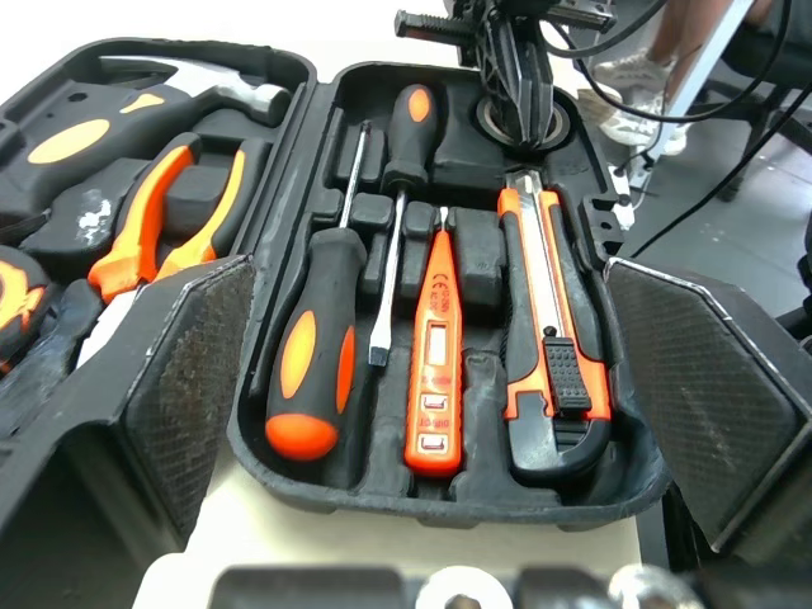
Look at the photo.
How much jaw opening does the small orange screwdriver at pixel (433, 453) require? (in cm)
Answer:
1.9
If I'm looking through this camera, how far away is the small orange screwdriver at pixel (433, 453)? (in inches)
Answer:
6.5
